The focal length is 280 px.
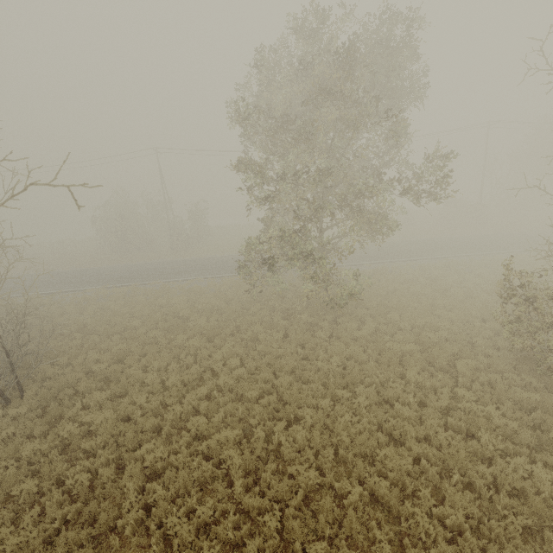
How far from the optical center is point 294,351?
39.3 feet

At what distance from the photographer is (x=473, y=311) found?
13.8 meters

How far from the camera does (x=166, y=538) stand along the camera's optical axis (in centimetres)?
612

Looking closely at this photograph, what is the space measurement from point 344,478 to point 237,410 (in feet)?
13.2

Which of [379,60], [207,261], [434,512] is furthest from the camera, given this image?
[207,261]

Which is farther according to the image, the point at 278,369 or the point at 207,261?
the point at 207,261

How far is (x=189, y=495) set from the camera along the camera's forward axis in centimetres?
695

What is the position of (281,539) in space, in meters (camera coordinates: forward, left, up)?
(5.95, -0.10, -5.66)

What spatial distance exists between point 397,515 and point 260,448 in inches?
135

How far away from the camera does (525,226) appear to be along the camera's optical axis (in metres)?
32.7

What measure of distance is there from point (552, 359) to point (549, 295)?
2359 millimetres

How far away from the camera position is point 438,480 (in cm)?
668

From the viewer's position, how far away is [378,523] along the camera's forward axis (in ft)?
20.0

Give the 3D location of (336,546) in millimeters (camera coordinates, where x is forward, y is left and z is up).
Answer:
(5770, -1253, -5634)

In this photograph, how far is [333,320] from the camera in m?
14.9

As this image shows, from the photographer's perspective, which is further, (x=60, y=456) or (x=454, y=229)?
(x=454, y=229)

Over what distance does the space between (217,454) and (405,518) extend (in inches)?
189

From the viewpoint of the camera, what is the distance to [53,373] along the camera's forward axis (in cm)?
1158

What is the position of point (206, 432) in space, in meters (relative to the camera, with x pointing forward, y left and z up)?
(8.72, 2.19, -4.92)

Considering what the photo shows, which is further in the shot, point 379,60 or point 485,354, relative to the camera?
point 379,60

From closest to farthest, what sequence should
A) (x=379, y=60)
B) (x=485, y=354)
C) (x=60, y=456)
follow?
(x=60, y=456) → (x=485, y=354) → (x=379, y=60)

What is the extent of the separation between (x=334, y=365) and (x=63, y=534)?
28.6 ft
